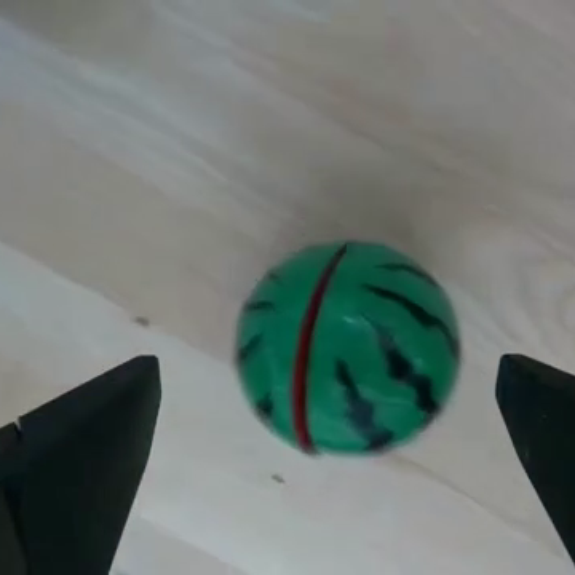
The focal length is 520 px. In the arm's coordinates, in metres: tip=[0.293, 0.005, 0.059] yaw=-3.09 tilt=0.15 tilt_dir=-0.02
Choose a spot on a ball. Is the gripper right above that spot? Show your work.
Ball: pixel (348, 342)
Where the gripper would land: (338, 357)
Offset right in the picture: about 0.002 m
Offset up in the picture: about 0.003 m
Picture right, in the arm's axes = (cos(yaw), sin(yaw)) = (cos(-3.09), sin(-3.09)) = (-0.999, -0.052)
Picture up, in the arm's axes = (-sin(yaw), cos(yaw)) = (0.052, -0.999)
Move = offset right * picture right + offset up * picture up = 0.002 * (-0.999, -0.052) + 0.003 * (0.052, -0.999) = (-0.002, -0.003) m
Target = tip + move = (0.293, 0.005) + (-0.002, -0.003) = (0.291, 0.002) m
Distance to move = sqrt((-0.002)^2 + (-0.003)^2) = 0.004 m
Lined up (within 0.02 m)? 0.004 < 0.02, so yes
